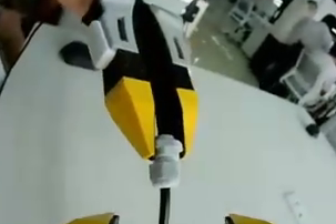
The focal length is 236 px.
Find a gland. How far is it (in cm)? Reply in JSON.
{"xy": [165, 159], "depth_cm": 12.9}
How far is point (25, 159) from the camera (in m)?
0.262
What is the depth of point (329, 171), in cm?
68.3
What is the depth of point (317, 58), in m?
2.393
